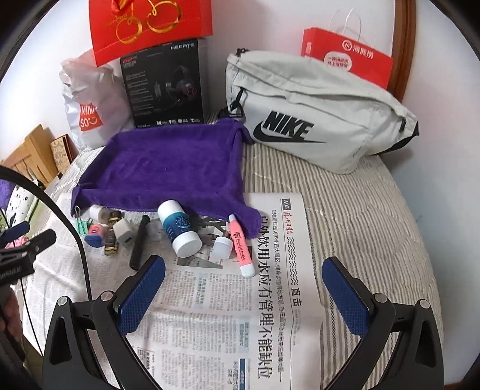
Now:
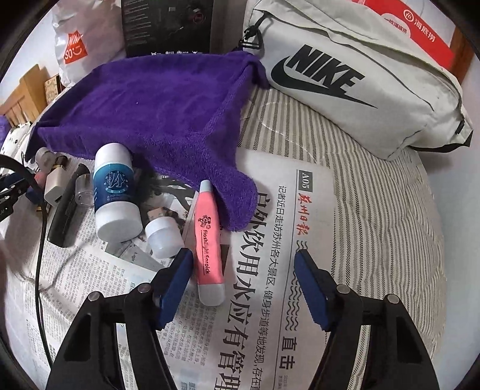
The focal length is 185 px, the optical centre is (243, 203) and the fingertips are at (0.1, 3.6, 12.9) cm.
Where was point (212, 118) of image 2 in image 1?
[228, 178]
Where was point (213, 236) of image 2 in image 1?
[243, 241]
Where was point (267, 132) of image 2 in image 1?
[258, 178]
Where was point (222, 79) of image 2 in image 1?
[221, 143]
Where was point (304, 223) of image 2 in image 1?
[289, 227]
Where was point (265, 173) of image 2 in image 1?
[262, 205]
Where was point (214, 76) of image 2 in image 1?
[215, 141]
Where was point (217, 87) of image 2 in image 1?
[219, 151]
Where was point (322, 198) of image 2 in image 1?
[298, 211]
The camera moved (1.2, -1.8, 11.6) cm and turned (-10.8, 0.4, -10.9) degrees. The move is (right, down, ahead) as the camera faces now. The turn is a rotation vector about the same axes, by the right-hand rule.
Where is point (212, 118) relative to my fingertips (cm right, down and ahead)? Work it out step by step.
In image 1: (228, 178)
Lens distortion: too large to triangulate
Depth ≈ 13.8 cm
Right of the camera ≈ -2.6 cm
Down from the camera ≈ -7.0 cm
Offset = (right, down, depth) - fingertips = (-2.6, -7.0, 13.8) - (0.1, 3.6, 12.9) = (-2.7, -10.6, 0.9) cm
Is that point where the fingertips would close? no
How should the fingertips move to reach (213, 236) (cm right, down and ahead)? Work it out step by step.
In image 1: (243, 241)
Lens distortion: small
Corrected for the turn = (243, 241) rotated by (10.8, -0.4, 10.9) degrees = (238, 205)
Shift in y = 205 - 236 = -31 px
Pixels from centre = 205 - 203 = 2 px
Depth = (focal length · move down - pixels from centre · move ahead) / shift = (185 · (-1.8) - 2 · 11.6) / (-31) = (-333 - 23.2) / (-31) = -356.2 / (-31) = 11.5 cm
Right of the camera = (x - centre x) · depth / focal length = (213 - 243) · 11.5 / 185 = -1.9 cm
Down from the camera = (y - centre y) · depth / focal length = (236 - 203) · 11.5 / 185 = 2.1 cm
Offset = (right, down, depth) - fingertips = (-1.9, 2.1, 11.5) - (0.1, 3.6, 12.9) = (-2.0, -1.5, -1.4) cm
Is that point where the fingertips would close? no
